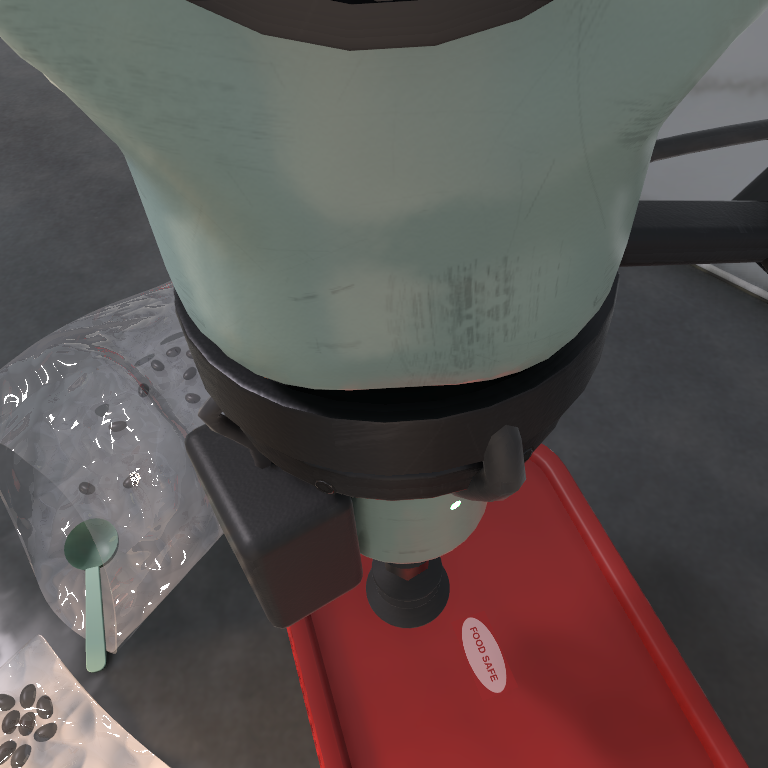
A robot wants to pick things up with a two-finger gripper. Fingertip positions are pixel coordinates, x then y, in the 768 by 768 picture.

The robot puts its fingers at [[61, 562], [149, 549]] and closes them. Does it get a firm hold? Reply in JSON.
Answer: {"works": false, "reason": "blocked"}

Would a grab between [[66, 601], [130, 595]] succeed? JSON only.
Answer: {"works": true}

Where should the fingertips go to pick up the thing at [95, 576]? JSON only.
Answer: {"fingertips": [[68, 611], [131, 605]]}

